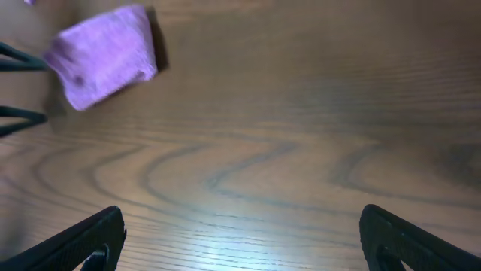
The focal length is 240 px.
teleop check: sideways distance from claw to the cloth at (99, 55)?
Options: 19.9cm right | 19.9cm left

19.9cm left

What's the along-axis gap between the gripper tips and the cloth at (99, 55)?
Options: 160.0cm | 28.6cm | 90.1cm | 50.8cm

28.6cm

